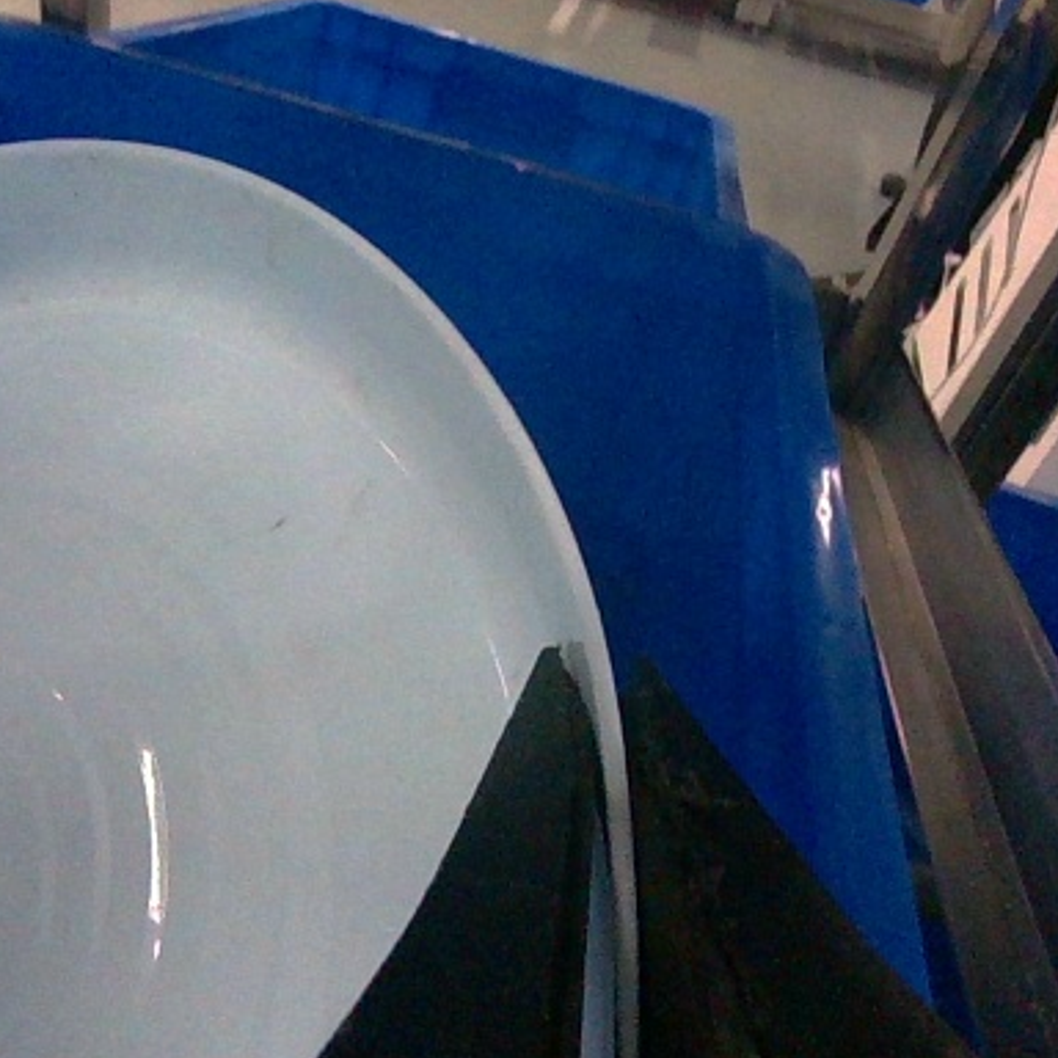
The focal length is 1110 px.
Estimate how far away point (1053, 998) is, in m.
0.397
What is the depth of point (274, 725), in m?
0.115
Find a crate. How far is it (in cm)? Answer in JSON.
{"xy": [461, 92], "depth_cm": 86.0}
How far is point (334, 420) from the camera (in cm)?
12.0
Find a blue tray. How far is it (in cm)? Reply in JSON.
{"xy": [646, 334], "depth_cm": 42.5}
